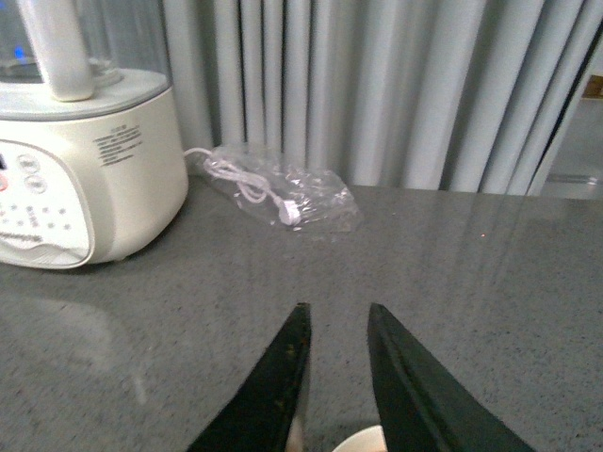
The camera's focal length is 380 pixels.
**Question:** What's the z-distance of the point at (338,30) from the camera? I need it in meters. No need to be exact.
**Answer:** 0.50 m

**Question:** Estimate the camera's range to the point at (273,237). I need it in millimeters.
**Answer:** 473 mm

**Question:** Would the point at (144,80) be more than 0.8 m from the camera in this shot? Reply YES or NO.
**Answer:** NO

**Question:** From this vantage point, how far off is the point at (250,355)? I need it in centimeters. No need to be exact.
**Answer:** 32 cm

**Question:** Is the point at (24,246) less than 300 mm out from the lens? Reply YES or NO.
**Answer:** NO

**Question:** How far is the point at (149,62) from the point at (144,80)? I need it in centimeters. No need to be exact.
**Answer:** 9 cm

